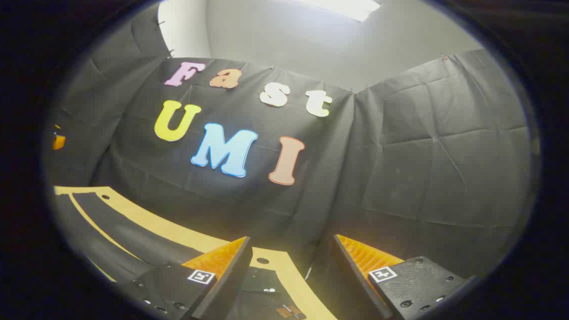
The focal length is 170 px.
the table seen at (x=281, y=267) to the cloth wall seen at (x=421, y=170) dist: 81.0 cm
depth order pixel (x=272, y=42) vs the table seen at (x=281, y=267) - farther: Pixel (x=272, y=42)
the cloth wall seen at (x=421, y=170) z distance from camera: 52.9 cm
